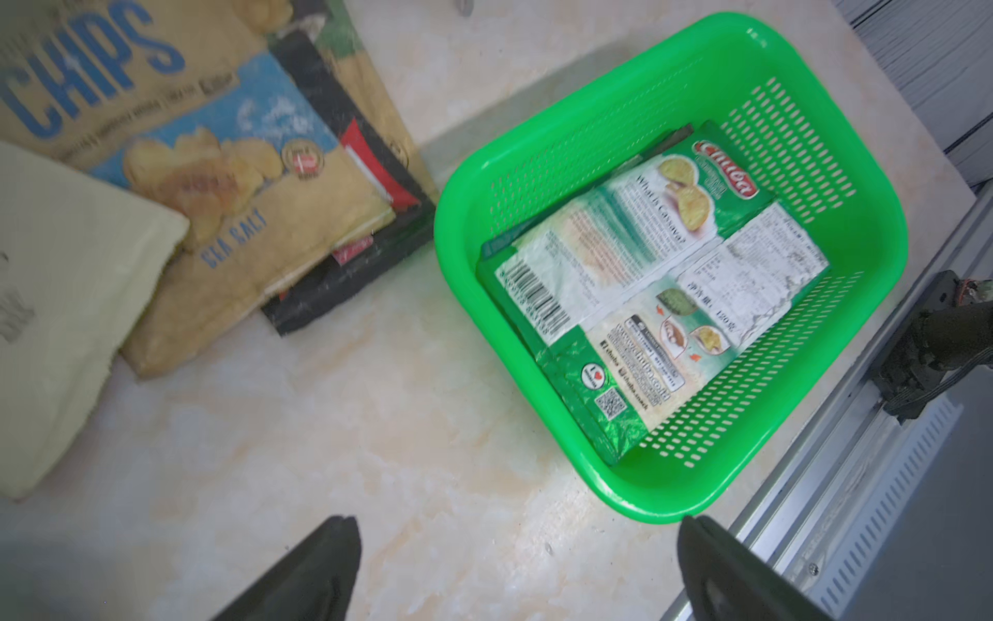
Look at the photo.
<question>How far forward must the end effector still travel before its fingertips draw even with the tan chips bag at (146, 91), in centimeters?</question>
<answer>22.1 centimeters</answer>
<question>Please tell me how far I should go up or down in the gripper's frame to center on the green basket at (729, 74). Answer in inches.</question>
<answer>up by 5.5 inches</answer>
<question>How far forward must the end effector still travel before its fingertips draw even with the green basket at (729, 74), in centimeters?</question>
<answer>32.5 centimeters</answer>
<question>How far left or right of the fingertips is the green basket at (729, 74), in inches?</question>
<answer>right by 8.1 inches</answer>
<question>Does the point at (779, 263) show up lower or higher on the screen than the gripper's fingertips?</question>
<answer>higher</answer>
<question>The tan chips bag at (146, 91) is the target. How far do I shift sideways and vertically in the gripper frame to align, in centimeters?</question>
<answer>left by 24.9 centimeters and up by 11.6 centimeters</answer>
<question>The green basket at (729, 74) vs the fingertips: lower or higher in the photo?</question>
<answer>higher</answer>
